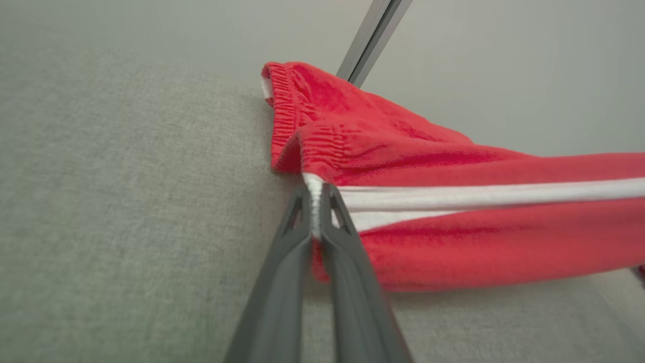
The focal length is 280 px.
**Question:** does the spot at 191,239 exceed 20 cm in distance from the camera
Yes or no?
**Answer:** no

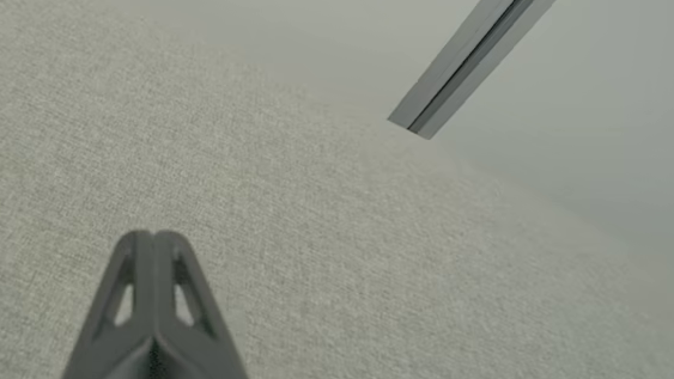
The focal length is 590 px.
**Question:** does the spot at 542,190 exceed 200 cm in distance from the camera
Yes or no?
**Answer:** no

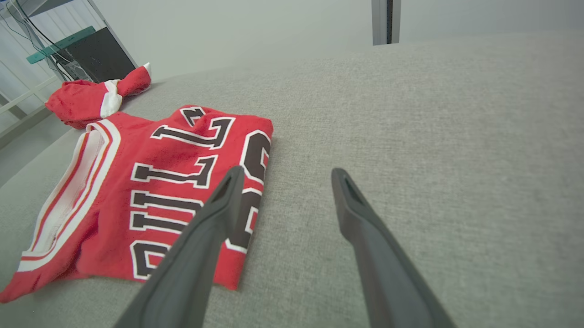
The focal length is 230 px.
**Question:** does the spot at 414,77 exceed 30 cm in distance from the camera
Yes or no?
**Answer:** no

